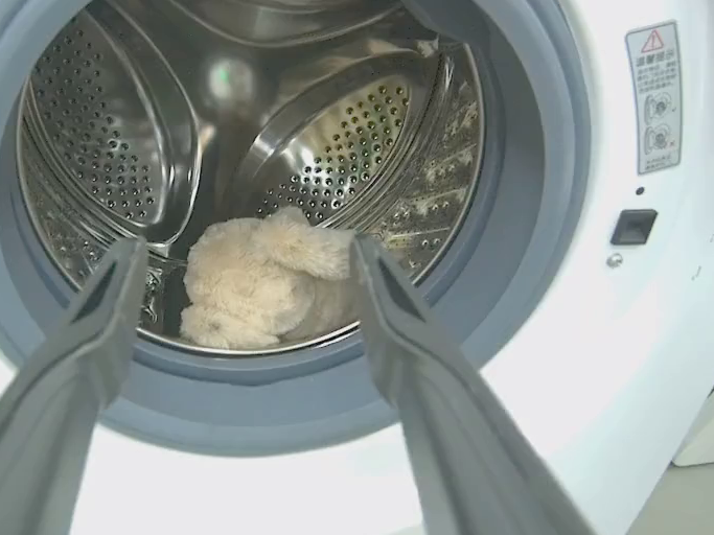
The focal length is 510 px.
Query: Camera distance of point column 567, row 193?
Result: 30.1 cm
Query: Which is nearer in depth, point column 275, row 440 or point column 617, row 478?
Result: point column 275, row 440
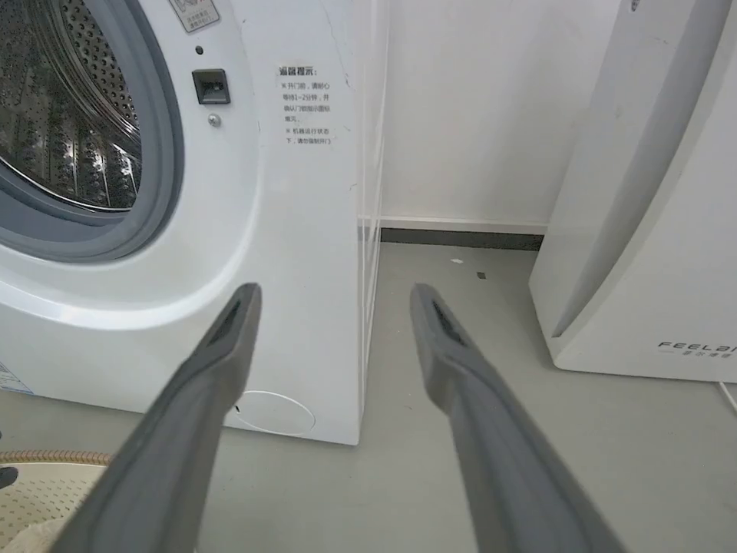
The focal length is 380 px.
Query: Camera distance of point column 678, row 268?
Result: 47.6 cm
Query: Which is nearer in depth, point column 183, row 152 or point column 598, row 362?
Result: point column 183, row 152
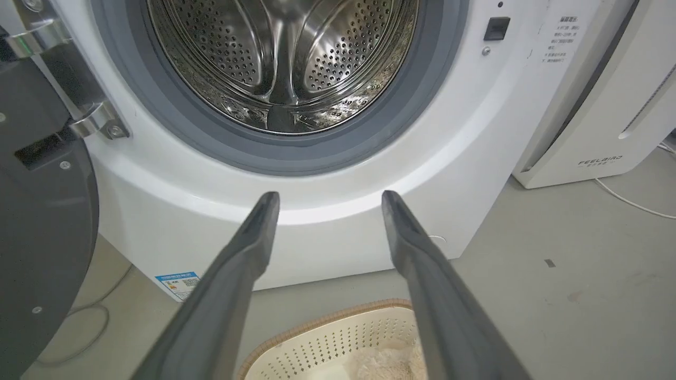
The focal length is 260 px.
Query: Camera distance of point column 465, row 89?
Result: 30.9 cm
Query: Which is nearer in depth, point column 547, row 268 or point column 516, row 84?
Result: point column 516, row 84
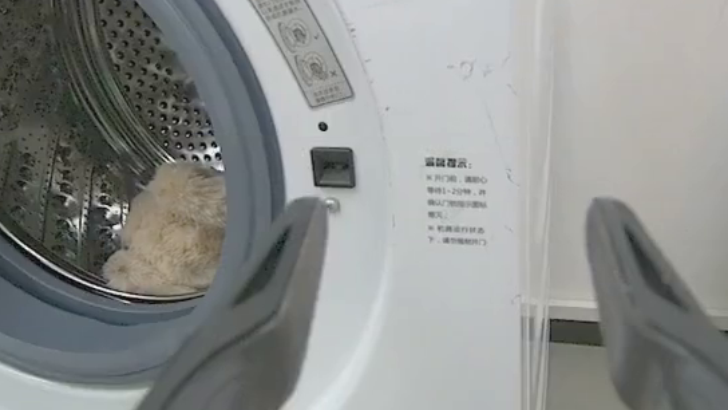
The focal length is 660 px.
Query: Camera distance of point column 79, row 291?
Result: 56.7 cm
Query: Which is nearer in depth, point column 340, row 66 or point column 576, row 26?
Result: point column 340, row 66
